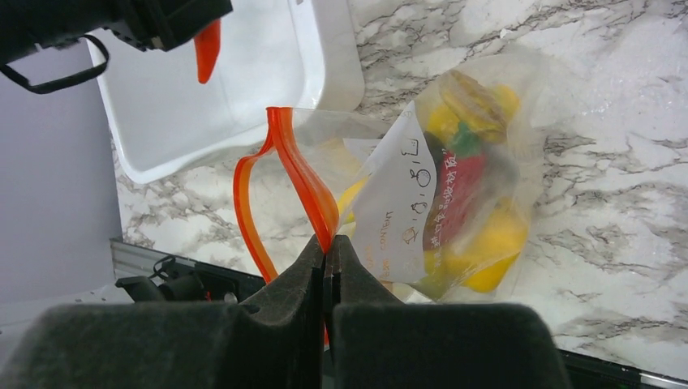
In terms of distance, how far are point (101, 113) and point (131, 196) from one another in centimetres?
19.0

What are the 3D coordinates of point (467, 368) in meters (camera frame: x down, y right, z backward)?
(0.015, 0.011, -0.030)

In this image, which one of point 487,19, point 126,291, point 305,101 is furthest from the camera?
point 126,291

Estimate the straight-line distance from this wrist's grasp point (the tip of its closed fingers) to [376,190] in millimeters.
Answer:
31

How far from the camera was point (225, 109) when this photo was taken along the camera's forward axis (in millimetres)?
522

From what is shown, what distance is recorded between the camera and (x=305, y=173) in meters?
0.139

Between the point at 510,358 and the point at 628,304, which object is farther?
the point at 628,304

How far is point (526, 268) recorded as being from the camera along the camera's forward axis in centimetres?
35.4

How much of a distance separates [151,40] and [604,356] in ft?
1.605

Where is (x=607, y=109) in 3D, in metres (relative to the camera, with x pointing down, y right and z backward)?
(-0.076, 0.226, -0.301)

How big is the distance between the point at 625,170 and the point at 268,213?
42.1cm

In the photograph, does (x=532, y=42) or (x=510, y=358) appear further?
(x=532, y=42)

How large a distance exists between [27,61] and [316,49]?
65.5 centimetres

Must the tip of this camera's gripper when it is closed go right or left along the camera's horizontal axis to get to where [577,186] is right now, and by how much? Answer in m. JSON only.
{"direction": "right", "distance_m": 0.219}

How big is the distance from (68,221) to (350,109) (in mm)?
642

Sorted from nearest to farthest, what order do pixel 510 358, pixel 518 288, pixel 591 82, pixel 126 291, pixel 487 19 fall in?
pixel 510 358
pixel 591 82
pixel 487 19
pixel 518 288
pixel 126 291

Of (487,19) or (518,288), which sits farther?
(518,288)

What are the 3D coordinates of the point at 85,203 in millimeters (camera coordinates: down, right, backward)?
(14, -533, -710)

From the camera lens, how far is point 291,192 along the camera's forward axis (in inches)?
19.28

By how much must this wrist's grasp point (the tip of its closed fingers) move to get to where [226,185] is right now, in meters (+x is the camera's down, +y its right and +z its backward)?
(-0.036, -0.182, -0.404)

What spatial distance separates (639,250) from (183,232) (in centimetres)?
63.9

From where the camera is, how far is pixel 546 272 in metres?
0.346

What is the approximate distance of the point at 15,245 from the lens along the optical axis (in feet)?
2.036

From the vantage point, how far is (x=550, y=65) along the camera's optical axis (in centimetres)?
31.7

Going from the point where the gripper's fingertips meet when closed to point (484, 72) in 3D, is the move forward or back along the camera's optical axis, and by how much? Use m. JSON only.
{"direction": "forward", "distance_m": 0.186}

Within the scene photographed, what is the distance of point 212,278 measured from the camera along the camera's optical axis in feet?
1.969

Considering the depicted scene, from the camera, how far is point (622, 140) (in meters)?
0.299
